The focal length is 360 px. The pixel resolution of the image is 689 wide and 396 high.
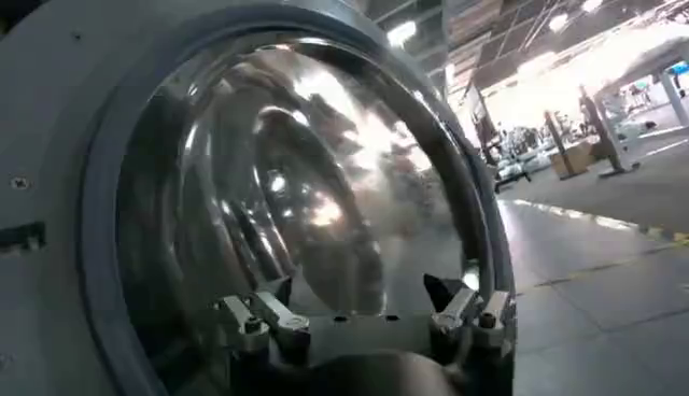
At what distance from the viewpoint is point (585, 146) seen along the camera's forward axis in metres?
4.347
